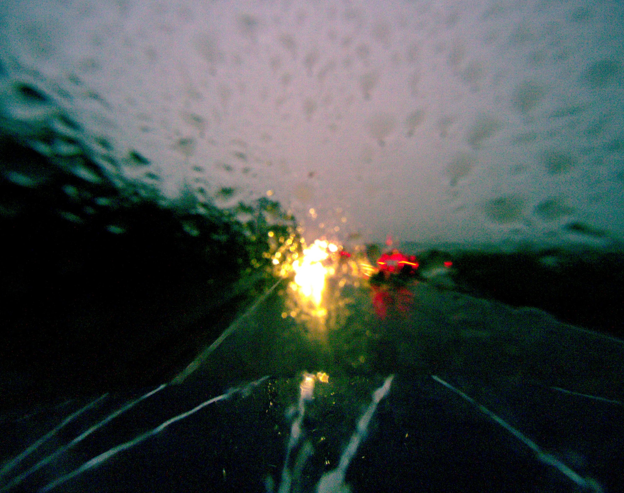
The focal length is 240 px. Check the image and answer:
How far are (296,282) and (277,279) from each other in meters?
2.30

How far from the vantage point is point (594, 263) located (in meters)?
35.4

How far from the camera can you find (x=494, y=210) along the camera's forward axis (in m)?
2.27

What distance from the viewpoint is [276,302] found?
786 centimetres

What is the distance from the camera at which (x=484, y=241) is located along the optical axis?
233 cm

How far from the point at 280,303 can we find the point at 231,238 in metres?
16.2

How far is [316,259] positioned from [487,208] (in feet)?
94.2

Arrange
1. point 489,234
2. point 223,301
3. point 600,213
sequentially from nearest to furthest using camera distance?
1. point 600,213
2. point 489,234
3. point 223,301

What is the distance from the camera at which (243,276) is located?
60.7 ft

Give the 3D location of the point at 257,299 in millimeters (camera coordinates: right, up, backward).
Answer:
(-1999, -1947, -8829)

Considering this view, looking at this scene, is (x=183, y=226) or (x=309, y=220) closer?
(x=309, y=220)

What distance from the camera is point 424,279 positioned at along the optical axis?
31.0 ft

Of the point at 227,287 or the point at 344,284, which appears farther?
the point at 227,287

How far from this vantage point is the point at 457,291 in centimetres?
1067

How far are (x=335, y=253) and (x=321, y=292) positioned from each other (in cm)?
2366

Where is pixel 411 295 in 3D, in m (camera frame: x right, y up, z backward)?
(3.80, -1.91, -9.40)

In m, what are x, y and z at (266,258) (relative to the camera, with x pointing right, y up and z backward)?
(-7.47, -2.00, -39.34)

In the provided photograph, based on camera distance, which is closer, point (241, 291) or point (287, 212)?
point (241, 291)

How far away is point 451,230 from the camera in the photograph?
2208 millimetres

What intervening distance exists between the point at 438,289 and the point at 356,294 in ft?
15.2

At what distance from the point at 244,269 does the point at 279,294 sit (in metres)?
17.7

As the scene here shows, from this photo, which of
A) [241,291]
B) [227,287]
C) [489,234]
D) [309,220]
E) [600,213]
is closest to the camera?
[600,213]

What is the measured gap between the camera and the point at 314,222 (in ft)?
9.00
